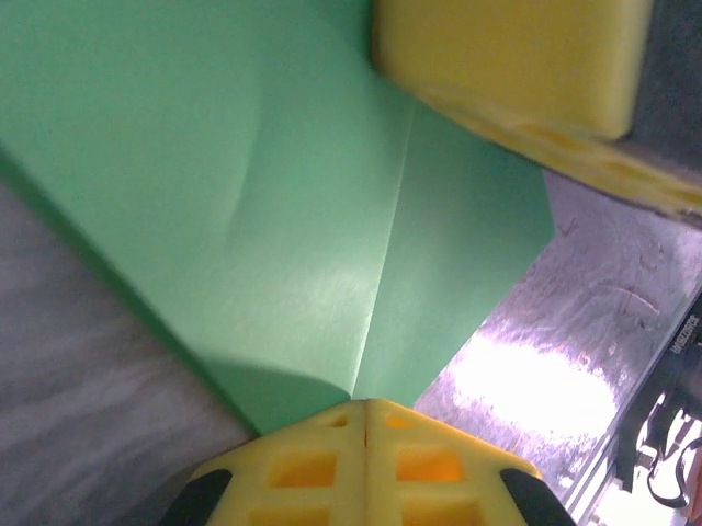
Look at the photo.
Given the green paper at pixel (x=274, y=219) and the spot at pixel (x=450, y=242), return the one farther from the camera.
The spot at pixel (x=450, y=242) is further away.
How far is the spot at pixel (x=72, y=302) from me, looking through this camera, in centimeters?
The spot at pixel (x=72, y=302) sits about 5.3 centimeters away.
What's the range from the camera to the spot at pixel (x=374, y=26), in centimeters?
I'd say 6.9 centimeters.
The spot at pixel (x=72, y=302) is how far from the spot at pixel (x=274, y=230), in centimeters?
Roughly 2.8 centimeters.
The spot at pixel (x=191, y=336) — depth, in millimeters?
Looks like 61 millimeters.
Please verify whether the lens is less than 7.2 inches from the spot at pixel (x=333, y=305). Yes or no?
Yes
